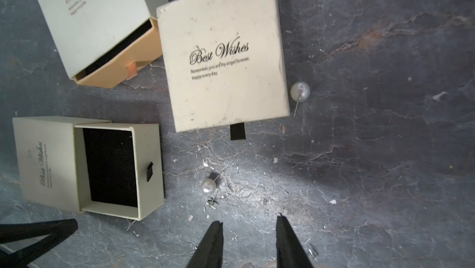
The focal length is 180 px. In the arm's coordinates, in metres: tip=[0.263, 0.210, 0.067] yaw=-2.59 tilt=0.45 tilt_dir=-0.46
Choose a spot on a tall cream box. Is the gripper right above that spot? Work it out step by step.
Tall cream box: pixel (98, 161)
Where the gripper would land: (264, 193)
Error right in the image ≈ -0.180 m
Error up in the image ≈ 0.015 m
Image right, in the arm's axes = (cos(yaw), sin(yaw)) = (cos(-2.59), sin(-2.59)) = (-0.852, -0.524)
Image up, in the arm's axes = (-sin(yaw), cos(yaw)) = (0.524, -0.852)
Move = error right × image right + error up × image up = -0.180 × (-0.852, -0.524) + 0.015 × (0.524, -0.852) = (0.161, 0.082) m
Goal = tip + move = (0.263, 0.210) + (0.161, 0.082) = (0.424, 0.292) m
Distance to move = √(0.161² + 0.082²) = 0.181 m
Lined up (within 0.02 m)? 0.181 ≥ 0.02, so no
